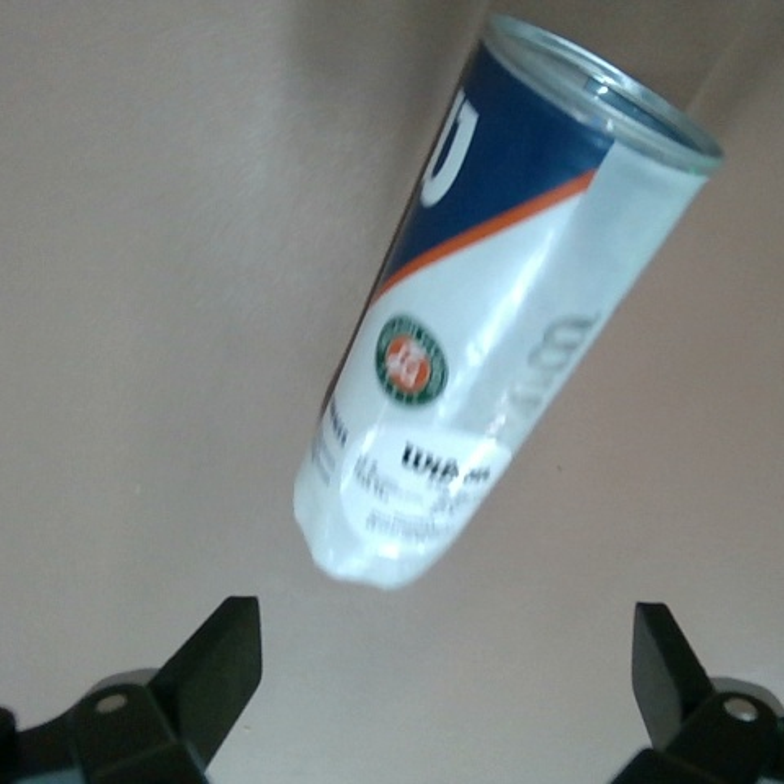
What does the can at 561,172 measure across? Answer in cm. 7
